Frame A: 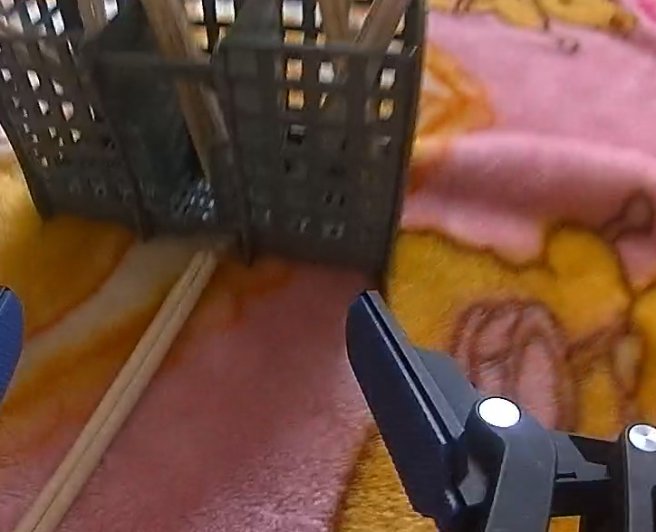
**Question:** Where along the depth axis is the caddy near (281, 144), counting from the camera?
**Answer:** It's roughly 185 mm from the lens.

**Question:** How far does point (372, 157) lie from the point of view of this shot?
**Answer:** Its depth is about 182 mm.

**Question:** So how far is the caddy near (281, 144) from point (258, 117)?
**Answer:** The distance is about 13 mm.

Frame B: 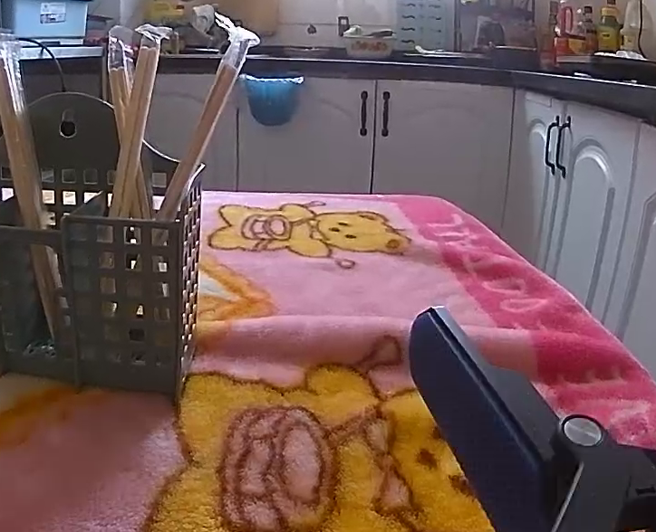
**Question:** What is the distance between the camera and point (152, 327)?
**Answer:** I'd estimate 281 mm.

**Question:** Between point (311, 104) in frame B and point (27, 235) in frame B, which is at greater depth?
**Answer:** Point (311, 104) in frame B lies farther out.

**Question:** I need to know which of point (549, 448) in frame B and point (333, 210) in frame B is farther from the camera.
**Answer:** Point (333, 210) in frame B is more distant.

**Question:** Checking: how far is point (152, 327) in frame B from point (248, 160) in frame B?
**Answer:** About 1402 mm, straight-line.

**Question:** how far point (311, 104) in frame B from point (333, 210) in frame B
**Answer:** They're about 963 mm apart.

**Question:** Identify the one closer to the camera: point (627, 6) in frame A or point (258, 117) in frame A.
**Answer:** Point (258, 117) in frame A, I think.

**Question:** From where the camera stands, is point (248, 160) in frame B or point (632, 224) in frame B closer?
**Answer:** Point (632, 224) in frame B is closer.

